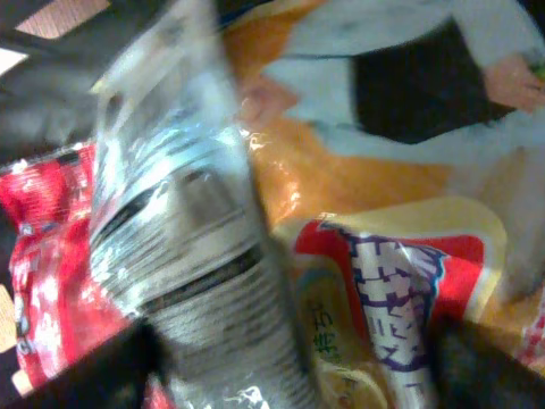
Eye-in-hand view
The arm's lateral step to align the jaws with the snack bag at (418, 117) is 2.5 centimeters right.
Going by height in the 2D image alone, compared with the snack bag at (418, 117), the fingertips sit lower.
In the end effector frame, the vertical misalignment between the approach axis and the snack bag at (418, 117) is 5.6 centimeters up.
